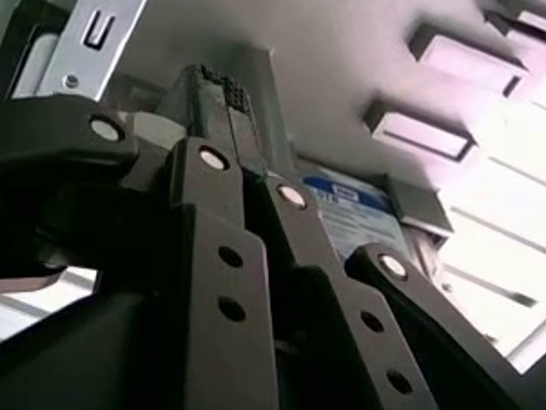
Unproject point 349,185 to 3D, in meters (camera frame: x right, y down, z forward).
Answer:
(0.041, -0.011, 0.412)

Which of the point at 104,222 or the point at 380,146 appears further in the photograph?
the point at 380,146

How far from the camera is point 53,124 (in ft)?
0.350

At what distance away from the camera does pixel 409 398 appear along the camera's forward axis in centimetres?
8.7

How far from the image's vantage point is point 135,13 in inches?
7.36

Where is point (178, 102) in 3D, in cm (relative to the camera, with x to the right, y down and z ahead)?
(-2.1, -2.2, 15.5)

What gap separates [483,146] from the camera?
1.394 feet

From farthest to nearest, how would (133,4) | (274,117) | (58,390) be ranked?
(274,117), (133,4), (58,390)

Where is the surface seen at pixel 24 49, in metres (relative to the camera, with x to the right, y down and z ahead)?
(-0.069, -0.044, 0.192)

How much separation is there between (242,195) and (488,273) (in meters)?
0.405

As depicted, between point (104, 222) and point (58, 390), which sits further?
point (104, 222)

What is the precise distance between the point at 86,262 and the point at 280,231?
0.104ft

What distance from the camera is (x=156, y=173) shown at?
0.395 ft

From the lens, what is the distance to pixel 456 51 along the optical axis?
37.8 centimetres

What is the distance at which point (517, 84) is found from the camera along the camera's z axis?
39.2cm

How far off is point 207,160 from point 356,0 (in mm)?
266

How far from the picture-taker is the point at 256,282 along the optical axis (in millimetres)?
94

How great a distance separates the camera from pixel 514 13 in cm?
35.9

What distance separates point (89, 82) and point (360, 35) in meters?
0.210

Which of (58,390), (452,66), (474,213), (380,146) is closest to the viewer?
(58,390)

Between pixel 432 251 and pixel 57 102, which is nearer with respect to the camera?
pixel 57 102

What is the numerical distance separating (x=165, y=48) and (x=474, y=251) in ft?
0.788

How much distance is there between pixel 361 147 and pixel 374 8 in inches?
3.24
